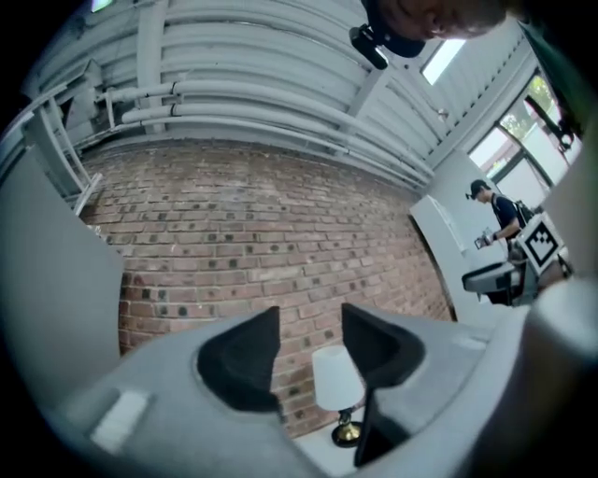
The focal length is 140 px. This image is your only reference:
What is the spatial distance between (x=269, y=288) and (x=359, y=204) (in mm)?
917

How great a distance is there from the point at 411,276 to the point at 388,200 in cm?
83.7

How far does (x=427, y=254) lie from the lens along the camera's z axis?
116.8 cm

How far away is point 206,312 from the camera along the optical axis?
0.405 m

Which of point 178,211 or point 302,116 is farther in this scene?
point 302,116

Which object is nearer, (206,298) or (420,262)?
(206,298)

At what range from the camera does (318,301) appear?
57.9 centimetres

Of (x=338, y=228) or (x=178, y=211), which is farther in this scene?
(x=338, y=228)

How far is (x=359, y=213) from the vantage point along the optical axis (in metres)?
1.021

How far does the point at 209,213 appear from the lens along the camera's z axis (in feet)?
1.949

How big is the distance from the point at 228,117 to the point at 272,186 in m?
0.646

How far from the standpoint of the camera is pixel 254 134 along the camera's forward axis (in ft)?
3.456

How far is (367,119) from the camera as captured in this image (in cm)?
128.8

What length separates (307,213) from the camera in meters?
0.822

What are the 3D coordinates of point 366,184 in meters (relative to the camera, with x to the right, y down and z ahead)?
(0.630, -0.519, 1.353)

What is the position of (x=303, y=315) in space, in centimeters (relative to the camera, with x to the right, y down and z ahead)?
(-1.1, 32.9, 52.7)

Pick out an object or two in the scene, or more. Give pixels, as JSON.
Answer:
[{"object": "person", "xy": [505, 213]}]

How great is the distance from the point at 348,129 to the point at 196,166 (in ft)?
4.506
